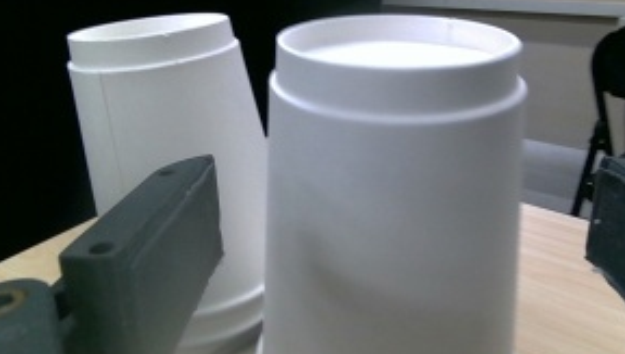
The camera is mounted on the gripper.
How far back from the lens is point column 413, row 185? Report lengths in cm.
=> about 9.5 centimeters
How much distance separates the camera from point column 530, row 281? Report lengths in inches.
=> about 15.2 inches
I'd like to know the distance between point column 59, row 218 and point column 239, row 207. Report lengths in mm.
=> about 1176 millimeters
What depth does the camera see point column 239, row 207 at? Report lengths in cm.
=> about 19.2 centimeters
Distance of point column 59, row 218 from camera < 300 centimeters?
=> yes
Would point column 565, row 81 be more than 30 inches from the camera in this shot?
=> yes
